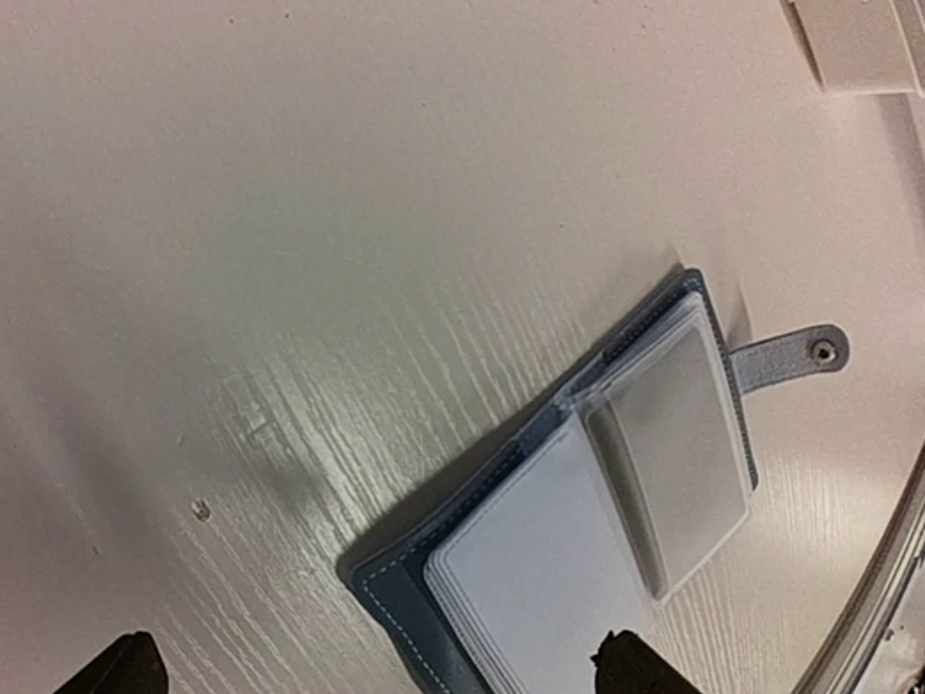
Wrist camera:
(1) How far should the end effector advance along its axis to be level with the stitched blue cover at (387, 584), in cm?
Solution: 4.6 cm
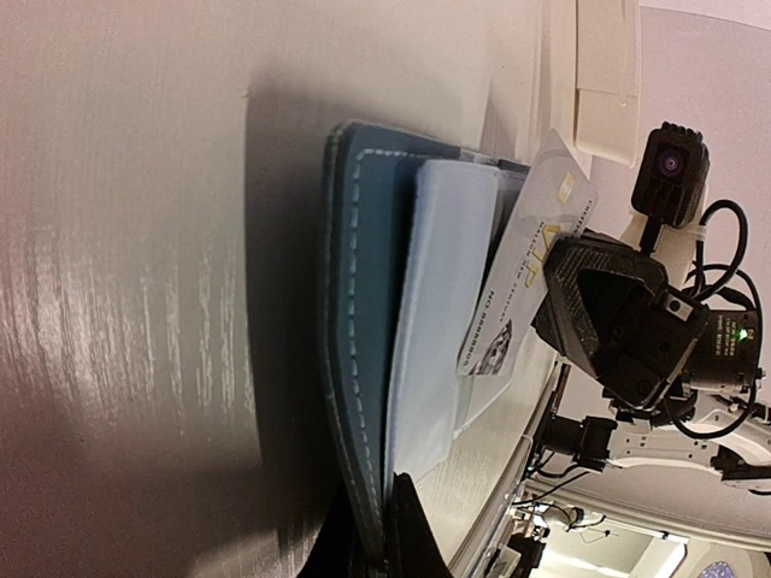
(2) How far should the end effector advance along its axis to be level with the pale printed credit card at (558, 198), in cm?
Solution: 7.5 cm
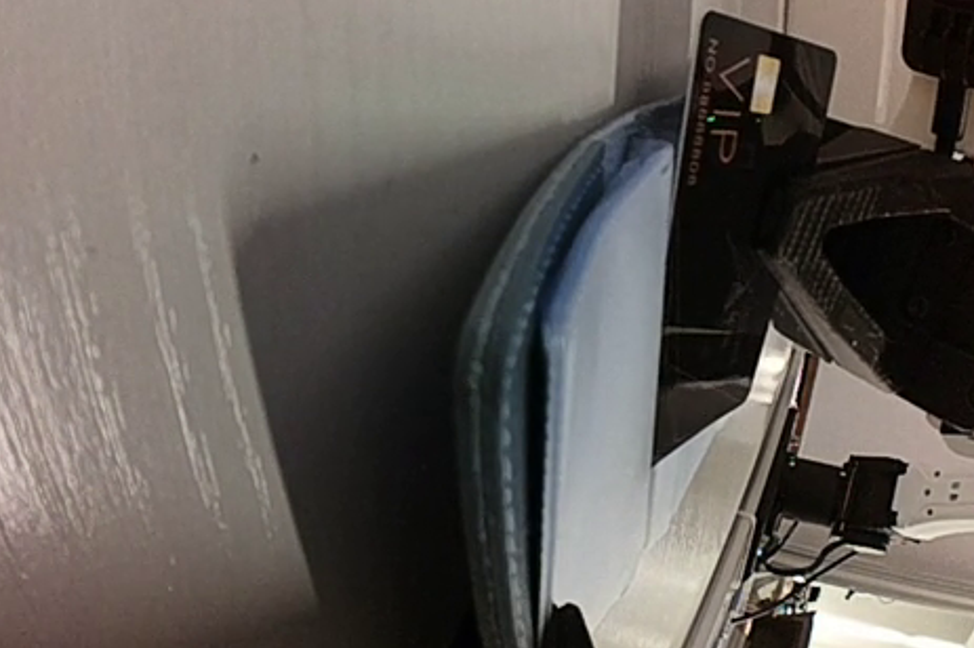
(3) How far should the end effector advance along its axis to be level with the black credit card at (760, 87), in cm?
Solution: 6.9 cm
